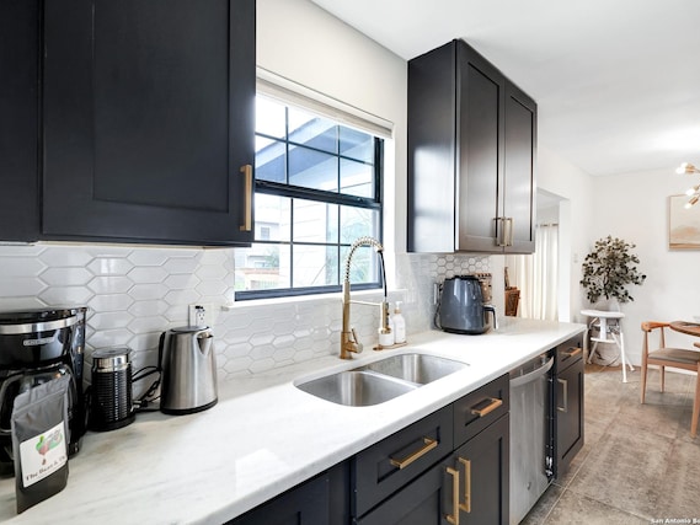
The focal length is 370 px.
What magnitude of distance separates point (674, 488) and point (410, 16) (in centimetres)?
294

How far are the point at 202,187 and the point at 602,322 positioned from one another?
15.9 ft

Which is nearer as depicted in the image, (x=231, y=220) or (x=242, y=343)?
(x=231, y=220)

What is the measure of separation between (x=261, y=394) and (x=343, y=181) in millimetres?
1114

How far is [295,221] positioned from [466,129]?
1010 mm

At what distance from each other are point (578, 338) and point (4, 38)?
110 inches

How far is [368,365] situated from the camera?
161cm

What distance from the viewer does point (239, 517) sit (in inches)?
28.1

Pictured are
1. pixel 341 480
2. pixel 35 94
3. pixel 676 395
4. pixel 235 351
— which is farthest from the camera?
pixel 676 395

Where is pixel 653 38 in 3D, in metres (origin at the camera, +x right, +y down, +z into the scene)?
(1.49, -1.10, 1.78)

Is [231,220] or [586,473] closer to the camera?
[231,220]

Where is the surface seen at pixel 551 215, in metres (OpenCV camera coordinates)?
(2.96, -0.68, 5.37)

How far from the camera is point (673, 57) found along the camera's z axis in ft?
6.37

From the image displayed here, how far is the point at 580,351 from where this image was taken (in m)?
2.30

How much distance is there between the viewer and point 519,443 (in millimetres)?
1674

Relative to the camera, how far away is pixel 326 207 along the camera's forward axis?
1.84m

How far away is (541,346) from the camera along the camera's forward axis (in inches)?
72.3

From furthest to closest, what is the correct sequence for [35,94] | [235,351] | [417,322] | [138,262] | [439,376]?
[417,322] → [439,376] → [235,351] → [138,262] → [35,94]

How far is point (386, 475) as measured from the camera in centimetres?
100

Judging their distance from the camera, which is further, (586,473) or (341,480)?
(586,473)

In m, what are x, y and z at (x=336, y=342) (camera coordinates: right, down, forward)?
(-0.06, 0.36, 1.70)

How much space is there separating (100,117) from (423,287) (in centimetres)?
174

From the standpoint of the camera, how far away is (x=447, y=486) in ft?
3.93
